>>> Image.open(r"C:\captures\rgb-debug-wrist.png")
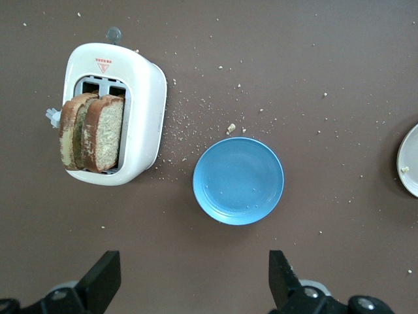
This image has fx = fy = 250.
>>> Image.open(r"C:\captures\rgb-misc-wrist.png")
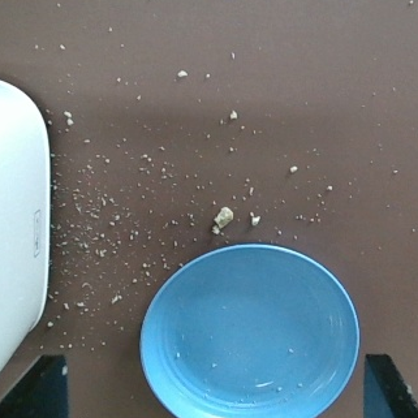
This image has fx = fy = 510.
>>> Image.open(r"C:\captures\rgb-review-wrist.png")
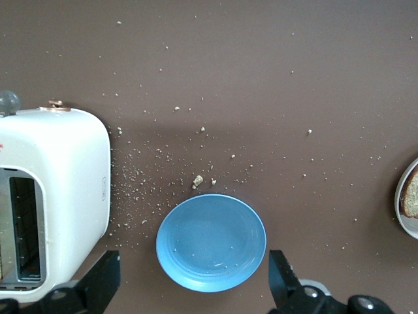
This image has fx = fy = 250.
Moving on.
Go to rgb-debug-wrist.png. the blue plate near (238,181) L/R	Right.
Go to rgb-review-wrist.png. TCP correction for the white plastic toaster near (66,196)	Left by 5.9 inches, then up by 0.4 inches.
